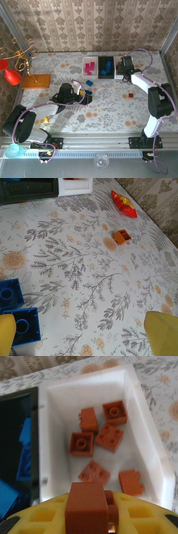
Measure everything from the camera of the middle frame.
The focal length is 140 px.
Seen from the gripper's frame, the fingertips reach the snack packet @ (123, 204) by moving 0.143 m right, 0.052 m up and 0.421 m forward.
